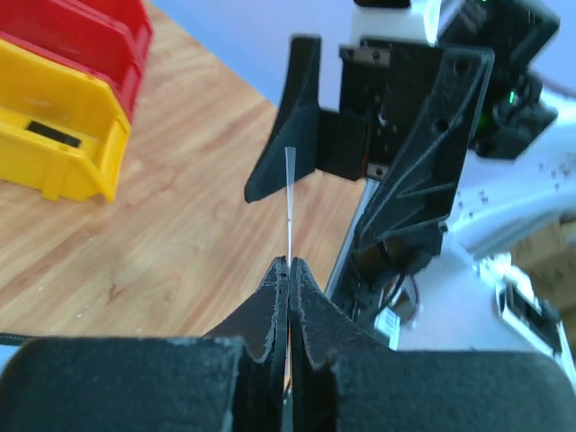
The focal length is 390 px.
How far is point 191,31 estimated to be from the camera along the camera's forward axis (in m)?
0.779

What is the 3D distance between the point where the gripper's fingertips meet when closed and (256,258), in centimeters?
35.7

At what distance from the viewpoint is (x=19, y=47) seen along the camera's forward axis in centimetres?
38.6

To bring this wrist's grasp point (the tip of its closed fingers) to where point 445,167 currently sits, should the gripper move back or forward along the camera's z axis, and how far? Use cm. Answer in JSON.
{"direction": "forward", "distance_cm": 8.4}

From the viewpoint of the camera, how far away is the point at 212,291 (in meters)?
0.438

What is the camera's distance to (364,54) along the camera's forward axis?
0.848 feet

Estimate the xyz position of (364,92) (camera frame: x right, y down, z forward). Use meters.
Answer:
(0.053, -0.087, 0.274)

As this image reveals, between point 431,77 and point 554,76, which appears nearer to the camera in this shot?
point 431,77

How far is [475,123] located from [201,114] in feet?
1.563

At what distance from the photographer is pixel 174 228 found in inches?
18.07

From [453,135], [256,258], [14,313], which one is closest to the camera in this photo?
[453,135]

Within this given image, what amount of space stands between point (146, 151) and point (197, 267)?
0.175 meters

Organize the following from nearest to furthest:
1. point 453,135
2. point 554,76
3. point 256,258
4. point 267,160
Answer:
1. point 453,135
2. point 267,160
3. point 256,258
4. point 554,76

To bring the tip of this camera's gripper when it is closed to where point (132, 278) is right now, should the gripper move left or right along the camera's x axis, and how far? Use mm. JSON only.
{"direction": "left", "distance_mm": 157}

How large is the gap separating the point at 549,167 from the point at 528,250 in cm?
258.1

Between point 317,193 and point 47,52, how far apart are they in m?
0.421

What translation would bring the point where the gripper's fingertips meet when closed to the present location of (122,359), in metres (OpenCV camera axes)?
(-0.014, -0.007, -0.117)

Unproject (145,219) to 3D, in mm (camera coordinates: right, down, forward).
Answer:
(-162, 4, 443)

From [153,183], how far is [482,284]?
2.261ft

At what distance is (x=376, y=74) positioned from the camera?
0.264 meters

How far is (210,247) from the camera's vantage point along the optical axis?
1.548ft

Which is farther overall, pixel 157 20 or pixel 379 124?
pixel 157 20

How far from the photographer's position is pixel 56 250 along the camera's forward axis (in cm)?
36.7

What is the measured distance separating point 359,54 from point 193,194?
0.310m

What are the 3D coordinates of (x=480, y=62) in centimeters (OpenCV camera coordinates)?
(10.0, -8.0, 20.1)

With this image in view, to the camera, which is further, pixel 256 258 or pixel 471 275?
pixel 471 275

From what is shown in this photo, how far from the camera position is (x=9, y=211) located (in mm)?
364
